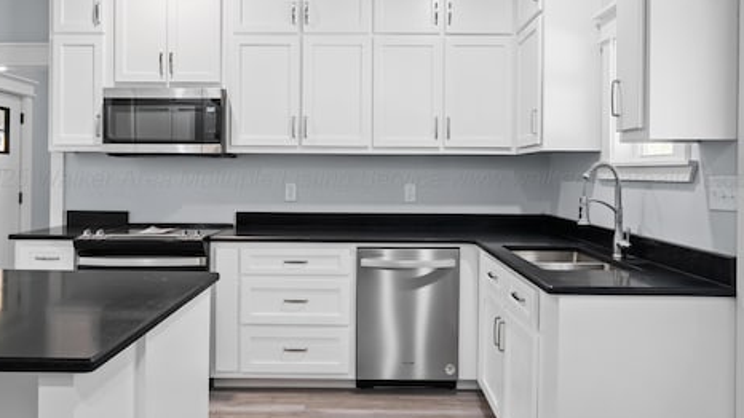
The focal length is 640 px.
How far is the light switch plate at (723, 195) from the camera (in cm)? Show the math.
Edge pixels: (721, 175), (721, 211)
Actual span ≈ 12.3 cm
Span in pixels = 211 - 175 = 36 px
Distance from the camera = focal length × actual span / span in pixels = 640 × 12.3 / 36 = 218.7 cm
